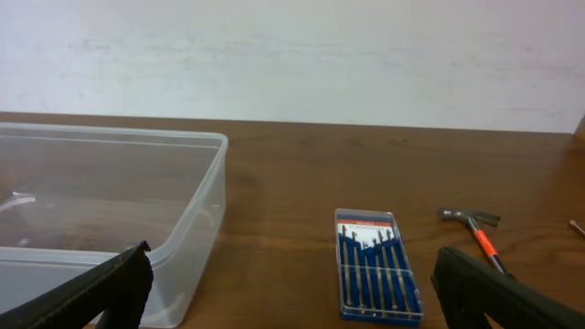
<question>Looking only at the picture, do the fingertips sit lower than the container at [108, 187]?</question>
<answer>yes</answer>
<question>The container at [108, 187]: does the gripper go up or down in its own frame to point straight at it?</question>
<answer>down</answer>
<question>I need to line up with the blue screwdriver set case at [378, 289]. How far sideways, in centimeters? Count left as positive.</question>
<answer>-8.1</answer>
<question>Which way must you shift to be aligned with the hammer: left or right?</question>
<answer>right</answer>
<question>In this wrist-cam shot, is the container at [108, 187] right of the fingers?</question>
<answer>no</answer>
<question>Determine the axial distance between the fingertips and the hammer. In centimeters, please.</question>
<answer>23.2</answer>
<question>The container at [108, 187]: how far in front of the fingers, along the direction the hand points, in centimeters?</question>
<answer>25.1</answer>
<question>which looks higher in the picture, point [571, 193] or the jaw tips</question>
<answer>point [571, 193]</answer>
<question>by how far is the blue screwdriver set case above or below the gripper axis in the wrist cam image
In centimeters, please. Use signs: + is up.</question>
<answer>-14.5</answer>
